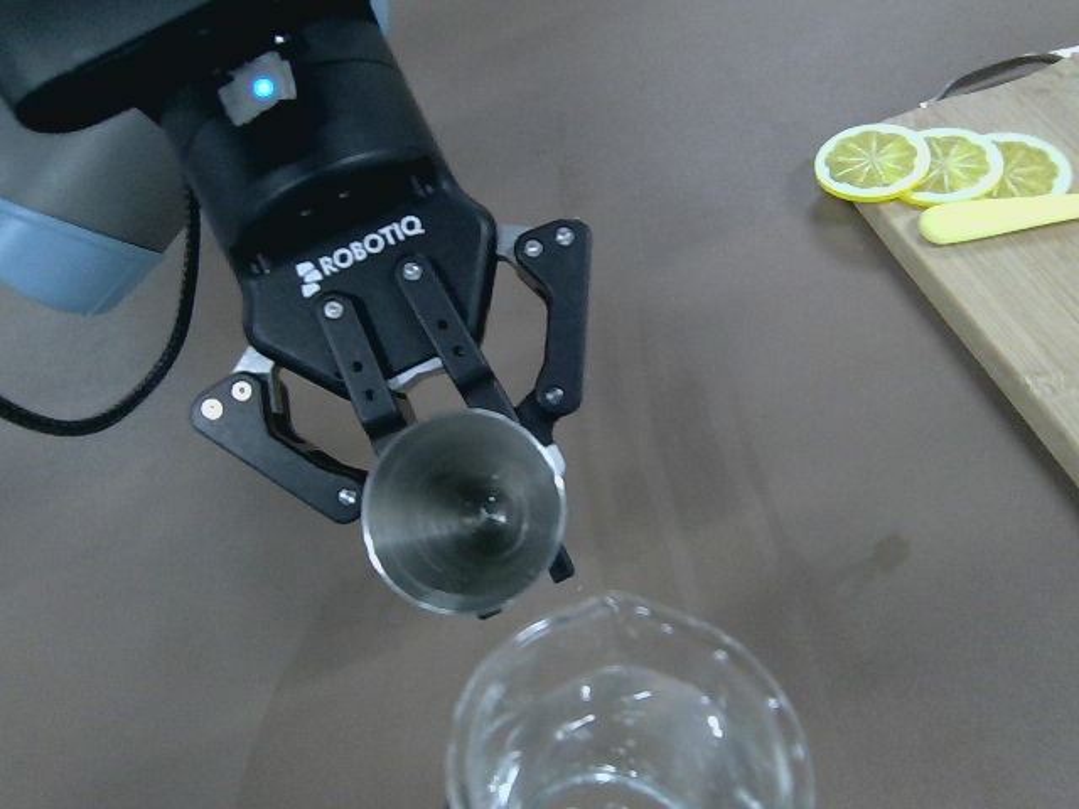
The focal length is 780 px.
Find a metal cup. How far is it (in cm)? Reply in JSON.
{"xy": [466, 492], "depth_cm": 20.9}
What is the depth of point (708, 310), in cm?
42.4
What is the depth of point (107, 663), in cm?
37.5
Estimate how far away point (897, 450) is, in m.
0.363
